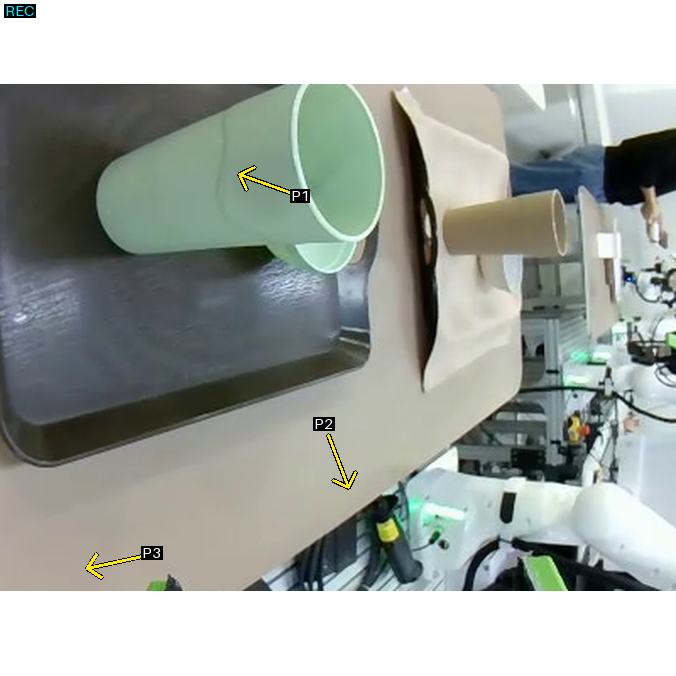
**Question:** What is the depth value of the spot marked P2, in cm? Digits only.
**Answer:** 61.7

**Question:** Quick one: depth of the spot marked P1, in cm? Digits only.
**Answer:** 27.9

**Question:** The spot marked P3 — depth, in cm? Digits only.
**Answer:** 34.2

